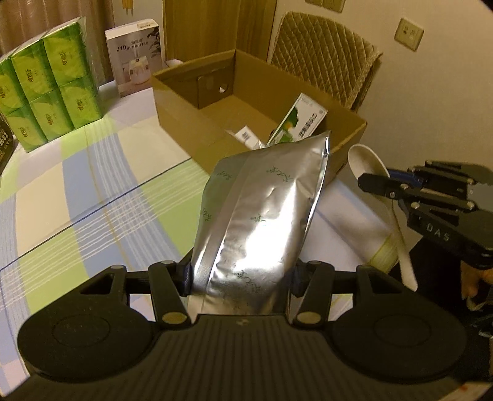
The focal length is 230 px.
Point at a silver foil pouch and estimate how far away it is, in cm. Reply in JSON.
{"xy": [258, 216], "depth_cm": 12.1}
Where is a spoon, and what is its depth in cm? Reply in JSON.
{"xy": [366, 163], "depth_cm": 19.5}
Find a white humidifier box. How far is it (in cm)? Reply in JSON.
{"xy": [135, 55], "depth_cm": 45.4}
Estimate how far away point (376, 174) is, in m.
0.191
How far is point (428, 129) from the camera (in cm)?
56.7
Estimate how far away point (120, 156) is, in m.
0.409
